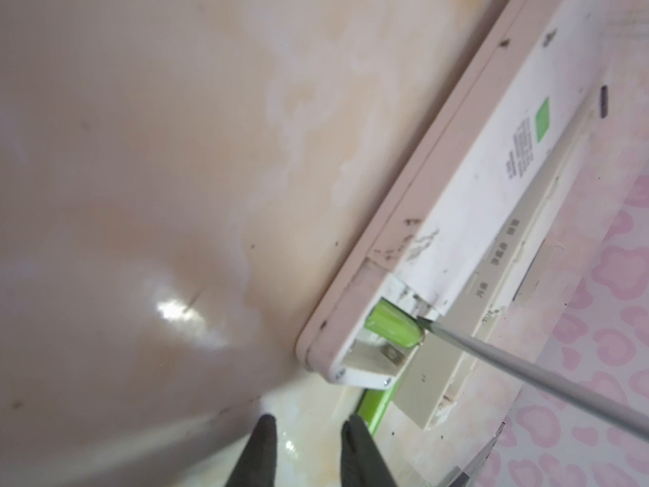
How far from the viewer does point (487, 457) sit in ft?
2.197

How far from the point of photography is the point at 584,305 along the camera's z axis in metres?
0.626

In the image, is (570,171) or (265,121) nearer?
(265,121)

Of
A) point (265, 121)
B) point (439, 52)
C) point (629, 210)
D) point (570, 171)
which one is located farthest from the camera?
point (629, 210)

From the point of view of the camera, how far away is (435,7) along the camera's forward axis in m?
0.082

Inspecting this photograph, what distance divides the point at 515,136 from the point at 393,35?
0.165 feet

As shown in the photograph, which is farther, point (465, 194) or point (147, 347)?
point (465, 194)

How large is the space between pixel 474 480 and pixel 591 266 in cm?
45.3

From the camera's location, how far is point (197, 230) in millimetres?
60

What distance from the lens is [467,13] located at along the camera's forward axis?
0.092 m

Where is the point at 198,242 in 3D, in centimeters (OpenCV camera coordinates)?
(-2.5, 0.0, 6.1)

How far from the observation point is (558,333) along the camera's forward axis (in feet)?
2.112

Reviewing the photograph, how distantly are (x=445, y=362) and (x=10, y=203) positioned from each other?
0.150 meters

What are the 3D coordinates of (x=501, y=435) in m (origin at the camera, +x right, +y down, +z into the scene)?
(0.366, 0.375, 0.684)

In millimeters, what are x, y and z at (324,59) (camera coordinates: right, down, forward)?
(0, -35, 66)

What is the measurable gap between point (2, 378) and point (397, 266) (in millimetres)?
80

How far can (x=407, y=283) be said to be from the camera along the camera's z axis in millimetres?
92

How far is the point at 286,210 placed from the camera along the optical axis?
0.073 m

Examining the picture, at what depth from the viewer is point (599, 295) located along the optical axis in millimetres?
613

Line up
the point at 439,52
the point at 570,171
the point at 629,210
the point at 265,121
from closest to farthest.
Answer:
1. the point at 265,121
2. the point at 439,52
3. the point at 570,171
4. the point at 629,210

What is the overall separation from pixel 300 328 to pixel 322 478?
9.4cm

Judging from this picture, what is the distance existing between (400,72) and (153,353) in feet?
0.272

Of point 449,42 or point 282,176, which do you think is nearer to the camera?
point 282,176
